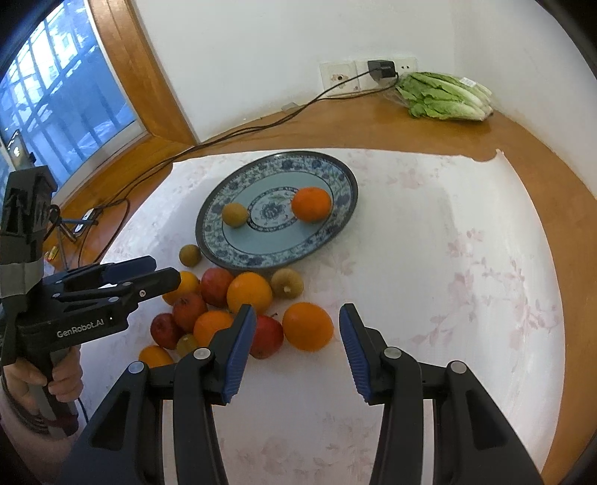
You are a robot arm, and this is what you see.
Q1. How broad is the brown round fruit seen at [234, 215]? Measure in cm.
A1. Approx. 2.6 cm.

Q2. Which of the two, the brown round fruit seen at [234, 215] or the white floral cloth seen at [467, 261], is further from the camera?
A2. The brown round fruit.

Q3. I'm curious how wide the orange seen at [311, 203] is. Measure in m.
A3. Approx. 0.037 m.

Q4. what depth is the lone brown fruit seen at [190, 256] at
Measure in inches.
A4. Approx. 8.5 in.

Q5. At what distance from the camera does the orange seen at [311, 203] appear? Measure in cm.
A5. Approx. 19.7 cm.

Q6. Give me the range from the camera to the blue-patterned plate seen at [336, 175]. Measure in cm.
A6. Approx. 24.1 cm.

